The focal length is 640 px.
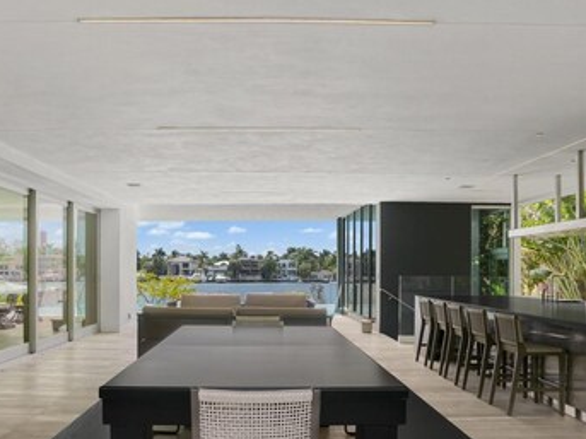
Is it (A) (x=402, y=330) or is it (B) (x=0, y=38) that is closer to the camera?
(B) (x=0, y=38)

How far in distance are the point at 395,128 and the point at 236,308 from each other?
314cm

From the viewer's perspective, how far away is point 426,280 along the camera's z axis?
36.9 feet

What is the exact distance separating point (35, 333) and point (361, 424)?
7.66 metres

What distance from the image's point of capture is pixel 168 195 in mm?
11766

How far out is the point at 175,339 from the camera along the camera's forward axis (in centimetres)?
414

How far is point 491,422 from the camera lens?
17.7ft

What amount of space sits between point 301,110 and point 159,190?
231 inches

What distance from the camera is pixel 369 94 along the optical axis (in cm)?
511

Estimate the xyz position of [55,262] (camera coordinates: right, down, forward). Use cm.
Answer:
(-387, 70, 1025)

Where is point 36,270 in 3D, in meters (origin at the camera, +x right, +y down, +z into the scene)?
(-3.74, 0.75, 9.17)

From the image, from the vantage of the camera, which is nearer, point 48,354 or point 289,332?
point 289,332

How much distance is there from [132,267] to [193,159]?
6575 mm

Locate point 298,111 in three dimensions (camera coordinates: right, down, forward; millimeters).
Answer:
(37, -916, 5588)

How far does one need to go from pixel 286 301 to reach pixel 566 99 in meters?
4.90

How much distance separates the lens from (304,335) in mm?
4394

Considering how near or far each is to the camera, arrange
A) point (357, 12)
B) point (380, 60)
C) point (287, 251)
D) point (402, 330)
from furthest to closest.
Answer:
point (287, 251), point (402, 330), point (380, 60), point (357, 12)

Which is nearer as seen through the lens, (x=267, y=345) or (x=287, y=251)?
(x=267, y=345)

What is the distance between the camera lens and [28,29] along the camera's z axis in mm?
3687

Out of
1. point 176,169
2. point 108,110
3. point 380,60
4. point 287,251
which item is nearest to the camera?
point 380,60

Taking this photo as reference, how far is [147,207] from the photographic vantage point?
48.4ft

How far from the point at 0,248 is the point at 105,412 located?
6401mm

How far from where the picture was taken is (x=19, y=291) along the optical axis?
8.73m
